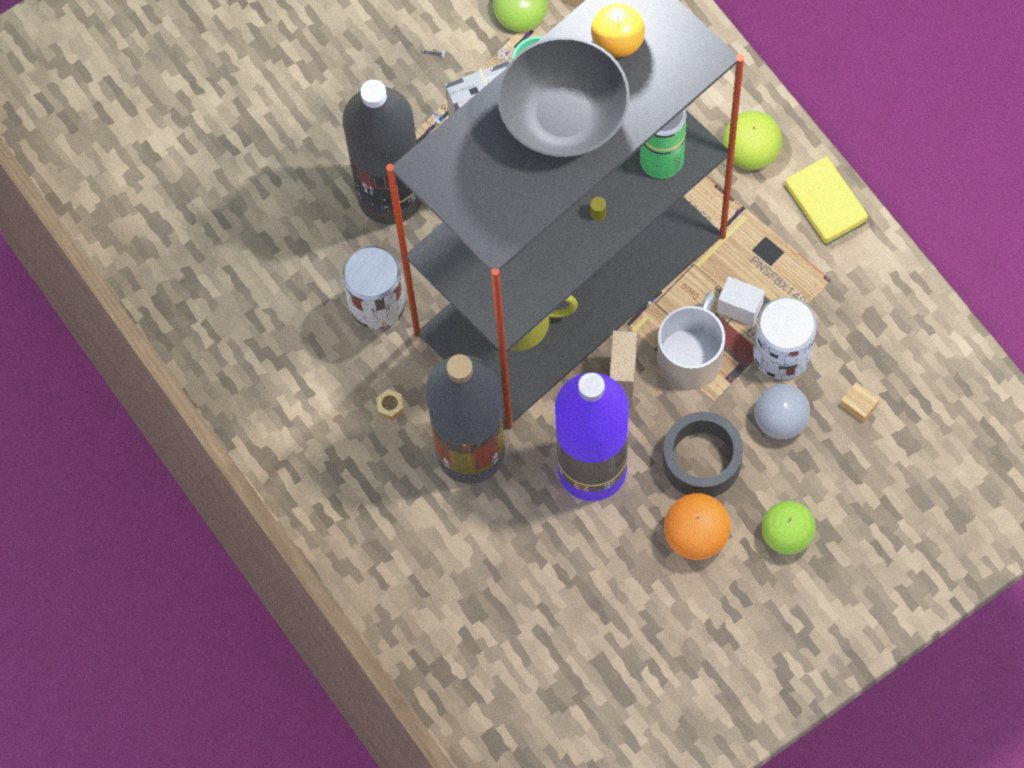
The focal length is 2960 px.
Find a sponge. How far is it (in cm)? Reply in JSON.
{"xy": [826, 201], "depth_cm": 383.8}
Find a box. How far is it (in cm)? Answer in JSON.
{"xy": [624, 361], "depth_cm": 369.5}
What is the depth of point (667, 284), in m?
3.826
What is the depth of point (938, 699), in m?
4.283
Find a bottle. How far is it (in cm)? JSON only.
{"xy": [377, 146], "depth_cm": 364.8}
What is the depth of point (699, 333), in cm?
380.1
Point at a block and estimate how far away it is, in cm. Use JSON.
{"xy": [859, 402], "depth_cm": 374.6}
